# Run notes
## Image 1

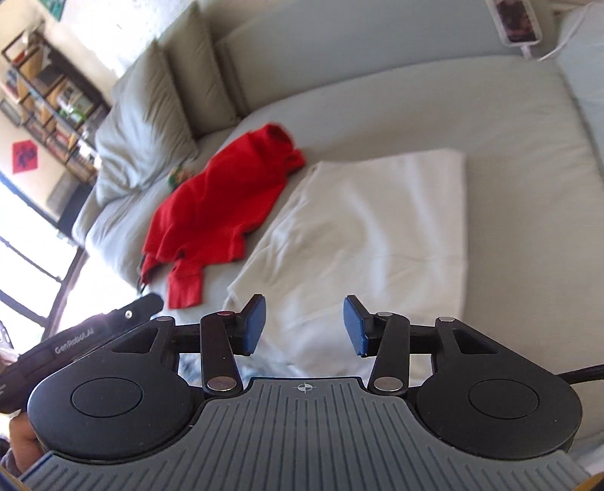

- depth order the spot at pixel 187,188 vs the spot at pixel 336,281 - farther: The spot at pixel 187,188
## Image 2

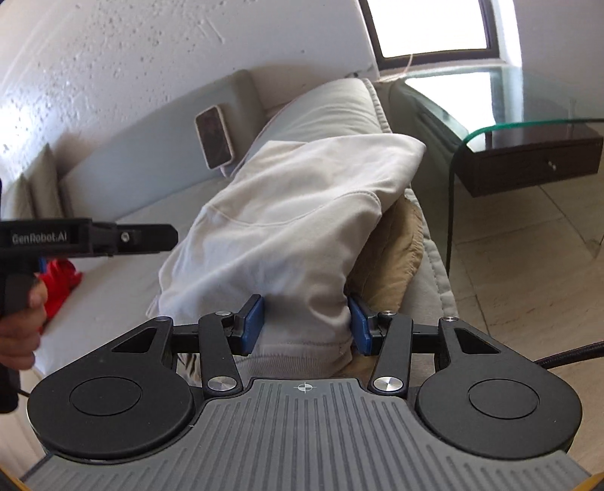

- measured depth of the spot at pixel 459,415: 4.4 cm
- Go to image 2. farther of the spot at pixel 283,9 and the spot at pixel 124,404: The spot at pixel 283,9
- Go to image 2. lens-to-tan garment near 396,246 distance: 17.7 cm
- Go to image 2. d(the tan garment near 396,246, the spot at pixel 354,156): 8.3 cm
